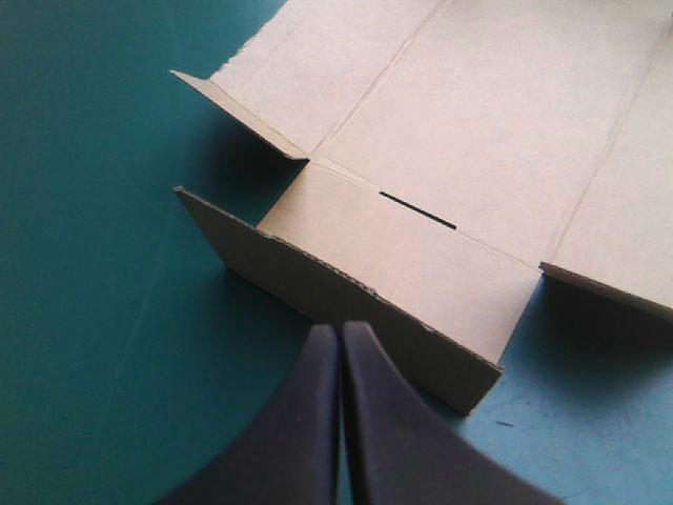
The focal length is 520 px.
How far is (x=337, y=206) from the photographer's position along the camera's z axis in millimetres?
364

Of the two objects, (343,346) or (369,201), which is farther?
(369,201)

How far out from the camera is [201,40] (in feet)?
1.513

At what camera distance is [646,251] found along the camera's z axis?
1.074 feet

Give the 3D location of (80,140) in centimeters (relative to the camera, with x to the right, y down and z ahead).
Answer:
(-20.0, -6.8, 41.7)

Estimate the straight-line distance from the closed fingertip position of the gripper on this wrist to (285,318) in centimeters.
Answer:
21.1

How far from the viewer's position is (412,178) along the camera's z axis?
0.371m

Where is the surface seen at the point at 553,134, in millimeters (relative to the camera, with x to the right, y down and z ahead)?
(159, -67, 378)

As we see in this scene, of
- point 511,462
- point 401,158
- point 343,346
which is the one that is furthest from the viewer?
point 401,158

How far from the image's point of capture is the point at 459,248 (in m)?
0.341

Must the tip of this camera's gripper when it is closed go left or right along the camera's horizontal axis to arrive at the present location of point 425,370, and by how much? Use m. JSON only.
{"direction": "right", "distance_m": 0.046}

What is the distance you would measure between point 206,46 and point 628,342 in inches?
15.37

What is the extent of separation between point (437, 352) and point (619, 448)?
12.7 centimetres

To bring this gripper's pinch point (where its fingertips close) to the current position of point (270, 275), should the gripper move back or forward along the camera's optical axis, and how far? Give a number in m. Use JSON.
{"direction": "forward", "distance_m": 0.173}

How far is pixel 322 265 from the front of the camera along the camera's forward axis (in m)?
0.228

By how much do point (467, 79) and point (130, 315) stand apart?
0.302m

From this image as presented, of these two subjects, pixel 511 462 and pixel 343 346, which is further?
pixel 511 462

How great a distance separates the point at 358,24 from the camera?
1.484 ft

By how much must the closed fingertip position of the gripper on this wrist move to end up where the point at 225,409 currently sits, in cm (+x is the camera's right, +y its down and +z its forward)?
(-6.3, 7.5, 18.3)

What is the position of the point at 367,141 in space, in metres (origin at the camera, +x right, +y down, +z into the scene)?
(0.026, -0.064, 0.390)

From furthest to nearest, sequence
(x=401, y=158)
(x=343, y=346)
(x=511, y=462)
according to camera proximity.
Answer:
(x=401, y=158) → (x=511, y=462) → (x=343, y=346)

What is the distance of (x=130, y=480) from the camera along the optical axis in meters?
0.288

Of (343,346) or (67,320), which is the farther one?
(67,320)

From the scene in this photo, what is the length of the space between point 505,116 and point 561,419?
0.704 feet

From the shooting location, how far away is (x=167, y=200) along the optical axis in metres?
0.380

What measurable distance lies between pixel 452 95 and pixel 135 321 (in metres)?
0.282

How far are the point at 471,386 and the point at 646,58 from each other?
1.029 feet
